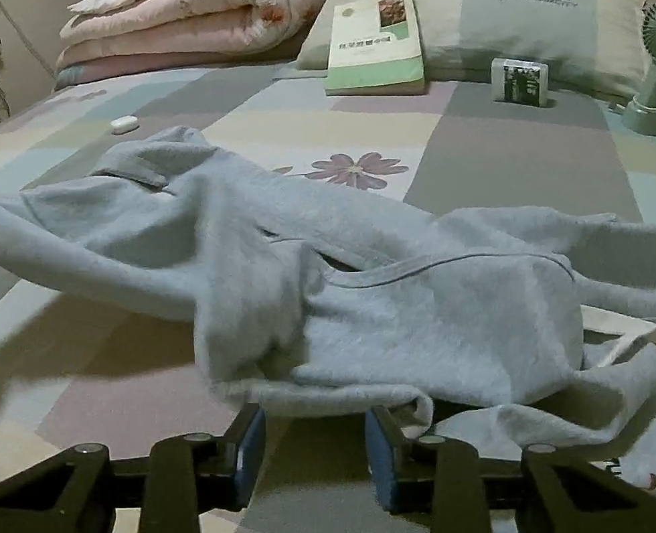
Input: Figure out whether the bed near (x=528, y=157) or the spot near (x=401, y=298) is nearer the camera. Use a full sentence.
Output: In this photo, of the spot near (x=401, y=298) and the bed near (x=528, y=157), the one closer to the camera is the spot near (x=401, y=298).
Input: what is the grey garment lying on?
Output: the bed
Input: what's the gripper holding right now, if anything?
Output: nothing, it's empty
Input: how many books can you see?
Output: one
